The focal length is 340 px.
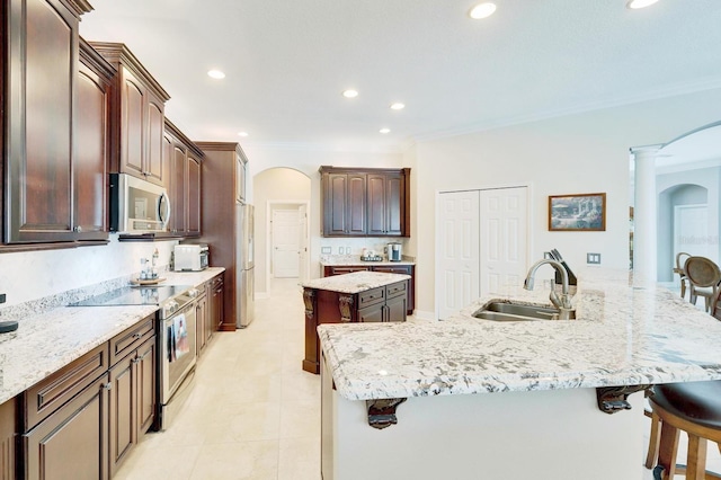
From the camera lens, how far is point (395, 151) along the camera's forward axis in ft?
19.7

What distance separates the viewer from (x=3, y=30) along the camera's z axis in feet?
4.28

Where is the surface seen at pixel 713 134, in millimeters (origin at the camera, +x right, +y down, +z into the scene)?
(5274, -1573, 5008)

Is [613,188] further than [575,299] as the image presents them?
Yes

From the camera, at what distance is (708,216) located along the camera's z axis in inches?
271

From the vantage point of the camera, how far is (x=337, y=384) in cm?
80

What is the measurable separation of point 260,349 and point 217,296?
1.00 meters

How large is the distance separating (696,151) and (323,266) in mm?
7040

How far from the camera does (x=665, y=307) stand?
5.39 ft

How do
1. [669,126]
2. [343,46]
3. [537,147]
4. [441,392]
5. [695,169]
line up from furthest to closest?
1. [695,169]
2. [537,147]
3. [669,126]
4. [343,46]
5. [441,392]

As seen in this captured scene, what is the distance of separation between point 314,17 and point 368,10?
0.39m

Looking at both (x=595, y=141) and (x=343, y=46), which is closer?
(x=343, y=46)

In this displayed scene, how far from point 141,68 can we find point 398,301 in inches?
124

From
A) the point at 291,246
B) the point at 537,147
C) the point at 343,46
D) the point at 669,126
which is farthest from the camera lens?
the point at 291,246

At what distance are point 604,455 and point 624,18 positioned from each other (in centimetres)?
286

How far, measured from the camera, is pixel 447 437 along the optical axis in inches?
38.3

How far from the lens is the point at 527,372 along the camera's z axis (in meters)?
0.83

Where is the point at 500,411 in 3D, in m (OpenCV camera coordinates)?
(0.41, 0.51, 0.99)

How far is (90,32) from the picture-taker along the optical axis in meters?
2.45

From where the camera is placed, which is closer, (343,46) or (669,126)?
(343,46)

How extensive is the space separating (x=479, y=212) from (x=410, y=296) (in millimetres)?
1694

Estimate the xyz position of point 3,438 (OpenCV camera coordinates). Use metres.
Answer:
(-1.18, 0.66, 1.11)

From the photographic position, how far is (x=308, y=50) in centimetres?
280
